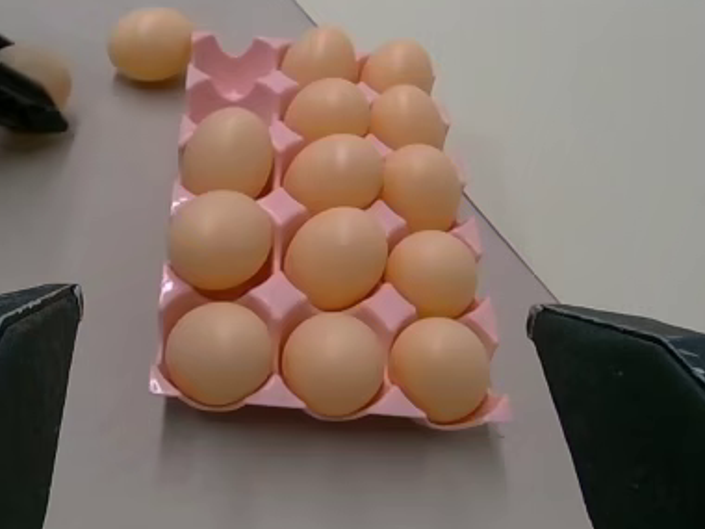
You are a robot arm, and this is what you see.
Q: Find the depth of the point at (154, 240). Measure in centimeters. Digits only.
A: 34.5
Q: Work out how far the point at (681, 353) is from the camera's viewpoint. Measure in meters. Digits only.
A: 0.077
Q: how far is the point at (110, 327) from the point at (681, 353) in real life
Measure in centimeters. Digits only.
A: 26.8
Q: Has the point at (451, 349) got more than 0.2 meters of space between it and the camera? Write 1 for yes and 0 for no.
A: 1
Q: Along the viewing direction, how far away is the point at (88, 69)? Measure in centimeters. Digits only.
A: 41.1
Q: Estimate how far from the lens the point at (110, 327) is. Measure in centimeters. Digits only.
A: 30.7
